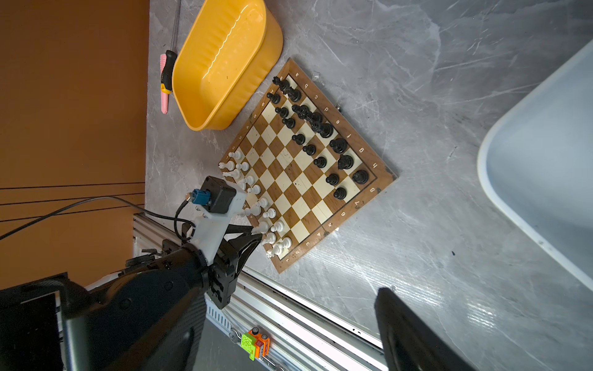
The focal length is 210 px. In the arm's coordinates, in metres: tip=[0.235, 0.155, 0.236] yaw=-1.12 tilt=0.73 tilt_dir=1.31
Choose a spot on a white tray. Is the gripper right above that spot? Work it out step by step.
White tray: at (529, 179)
Where the gripper would land: (380, 217)
Error right in the picture ≈ 0.135 m
Error up in the picture ≈ 0.047 m
Picture right, in the arm's axes = (cos(yaw), sin(yaw)) = (cos(-1.12), sin(-1.12)) = (0.436, -0.900)
Picture up, in the arm's axes = (-sin(yaw), cos(yaw)) = (0.900, 0.436)
Move = error right × picture right + error up × picture up = 0.135 × (0.436, -0.900) + 0.047 × (0.900, 0.436) = (0.101, -0.101) m
Goal = tip + move = (0.235, 0.155) + (0.101, -0.101) = (0.336, 0.054) m
Length of the move = √(0.101² + (-0.101)²) = 0.143 m
Lined up (within 0.02 m)? 0.143 ≥ 0.02, so no
